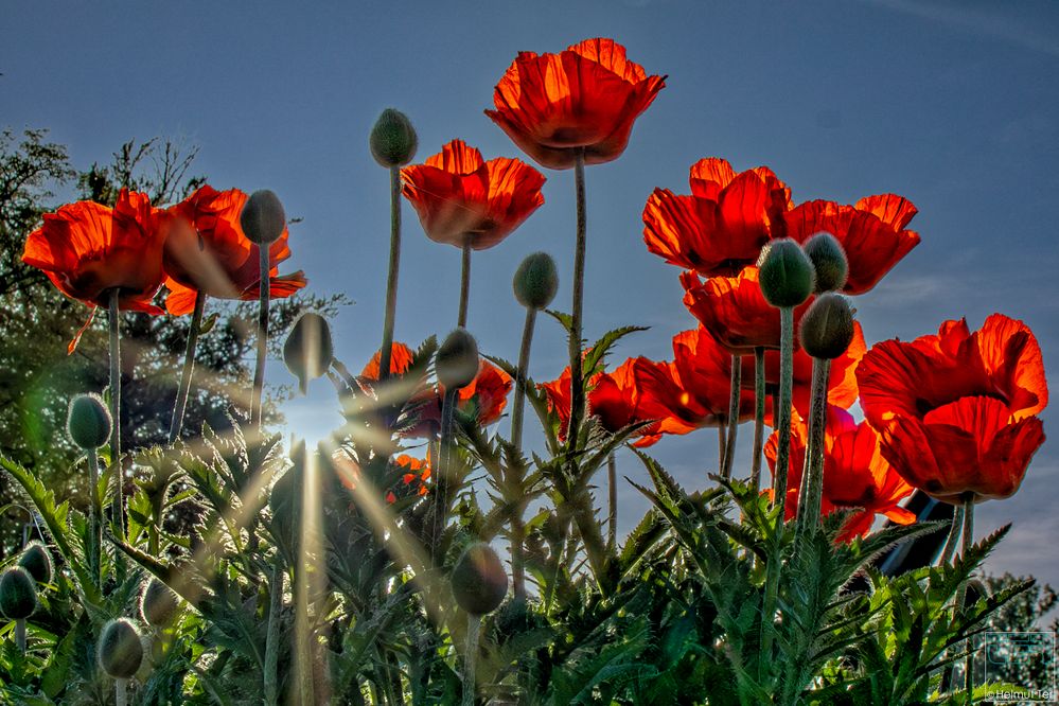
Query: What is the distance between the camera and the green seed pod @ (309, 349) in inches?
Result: 32.3
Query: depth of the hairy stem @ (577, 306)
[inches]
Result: 38.3
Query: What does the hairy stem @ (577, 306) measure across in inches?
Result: 0.2
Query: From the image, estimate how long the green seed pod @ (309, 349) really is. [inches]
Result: 1.6
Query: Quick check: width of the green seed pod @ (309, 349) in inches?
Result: 1.0
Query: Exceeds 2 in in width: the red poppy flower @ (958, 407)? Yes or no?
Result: yes
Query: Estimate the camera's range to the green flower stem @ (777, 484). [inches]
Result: 34.3
